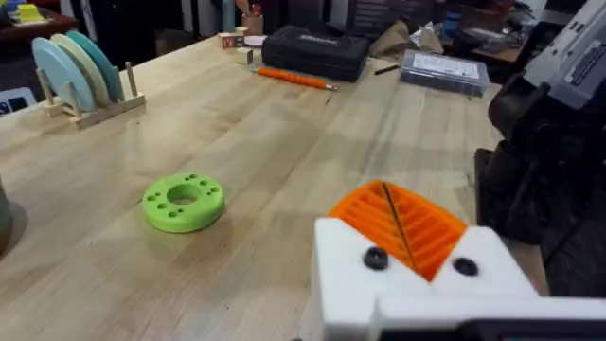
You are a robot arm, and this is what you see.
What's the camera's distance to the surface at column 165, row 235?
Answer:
The depth is 36.7 cm.
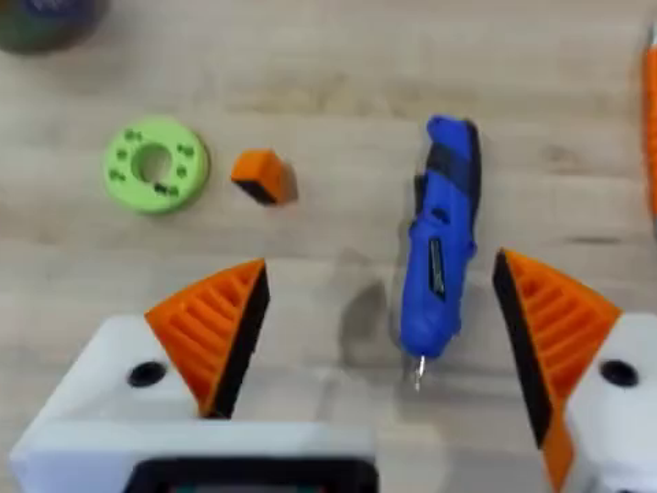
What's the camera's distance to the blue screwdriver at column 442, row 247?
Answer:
The depth is 38.6 cm.
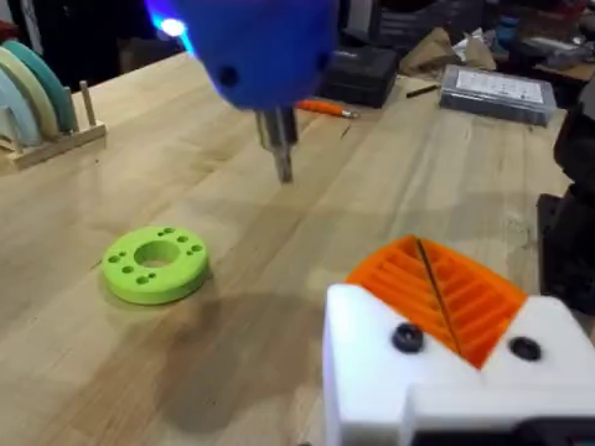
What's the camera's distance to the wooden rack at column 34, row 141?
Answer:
The depth is 53.4 cm.
